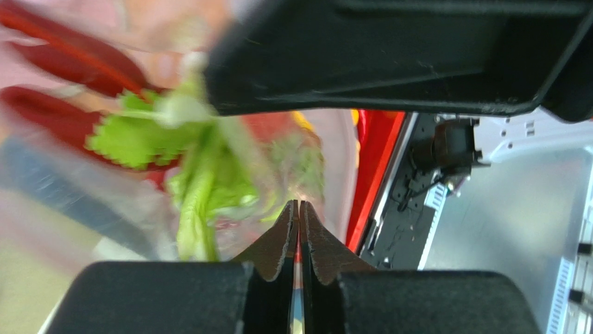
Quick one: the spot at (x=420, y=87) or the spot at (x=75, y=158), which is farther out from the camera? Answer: Checking the spot at (x=75, y=158) against the spot at (x=420, y=87), the farther from the camera turns out to be the spot at (x=75, y=158).
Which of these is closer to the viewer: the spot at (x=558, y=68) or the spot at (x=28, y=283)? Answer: Looking at the spot at (x=558, y=68) and the spot at (x=28, y=283), the camera sits closer to the spot at (x=558, y=68).
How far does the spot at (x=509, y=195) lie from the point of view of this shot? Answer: The depth at the spot at (x=509, y=195) is 64.0 cm.
